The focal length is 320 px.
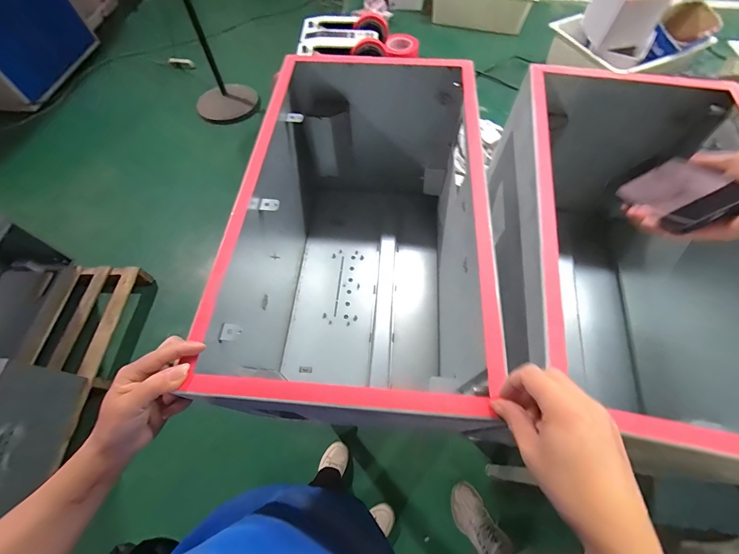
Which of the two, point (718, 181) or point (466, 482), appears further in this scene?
point (466, 482)

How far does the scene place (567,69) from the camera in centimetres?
52.1

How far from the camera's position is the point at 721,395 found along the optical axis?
0.430 meters

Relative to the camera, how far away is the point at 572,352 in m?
0.592

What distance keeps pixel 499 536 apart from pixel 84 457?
1099mm

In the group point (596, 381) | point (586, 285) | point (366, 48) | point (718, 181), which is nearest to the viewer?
point (718, 181)

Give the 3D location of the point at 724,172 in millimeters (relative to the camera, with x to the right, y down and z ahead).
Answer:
(405, -119, 369)

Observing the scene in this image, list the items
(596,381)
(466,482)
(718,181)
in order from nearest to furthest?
(718,181) → (596,381) → (466,482)

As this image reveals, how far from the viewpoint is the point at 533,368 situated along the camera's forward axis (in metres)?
0.253

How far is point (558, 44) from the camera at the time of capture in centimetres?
99.7

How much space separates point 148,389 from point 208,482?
1.986ft

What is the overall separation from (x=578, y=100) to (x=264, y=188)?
553 mm

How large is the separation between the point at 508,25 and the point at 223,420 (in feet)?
5.149

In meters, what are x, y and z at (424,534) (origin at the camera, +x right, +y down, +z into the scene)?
(0.190, 0.894, 1.123)

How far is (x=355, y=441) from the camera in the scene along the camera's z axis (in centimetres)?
120.6

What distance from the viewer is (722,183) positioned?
14.41 inches

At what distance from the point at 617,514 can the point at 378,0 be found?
5.068 ft

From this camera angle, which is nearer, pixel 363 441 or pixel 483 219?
pixel 483 219

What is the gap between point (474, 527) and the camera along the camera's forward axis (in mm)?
1017

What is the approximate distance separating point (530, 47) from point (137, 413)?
160.6cm

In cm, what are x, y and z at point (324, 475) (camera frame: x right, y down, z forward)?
(-15.2, 68.0, 110.7)

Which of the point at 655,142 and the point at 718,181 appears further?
the point at 655,142

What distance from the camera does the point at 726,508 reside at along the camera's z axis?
1.728 feet
